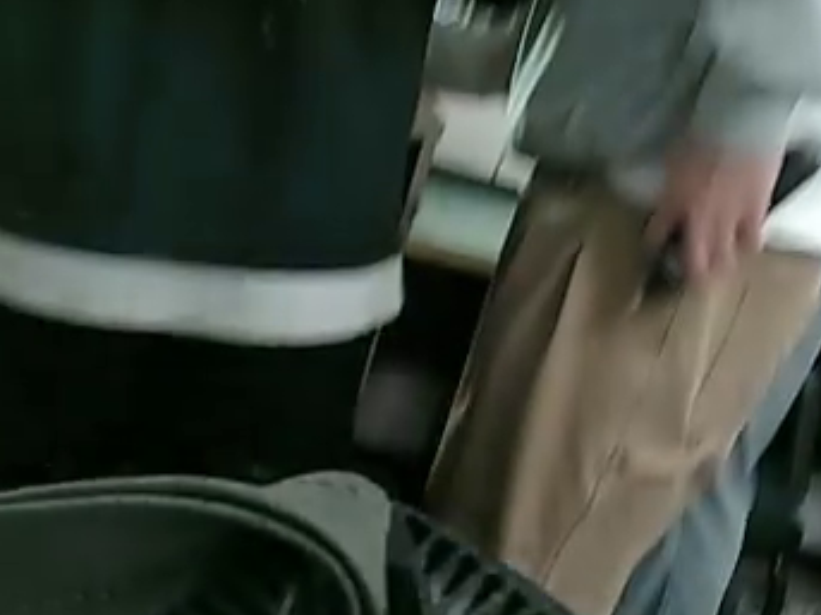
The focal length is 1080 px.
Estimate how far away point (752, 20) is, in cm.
78.2
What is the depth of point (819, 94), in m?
0.800
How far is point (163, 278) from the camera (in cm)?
79.3
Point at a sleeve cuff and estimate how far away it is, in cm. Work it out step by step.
Position in the image: (740, 116)
Edges: (697, 97), (790, 128)
Size in the image = √((790 − 697)² + (128 − 97)²) = 98 px
Physical size ≈ 7.3 cm
Distance from the camera = focal length × physical size ÷ size in the image = 1080 × 7.3 ÷ 98 = 80.4 cm
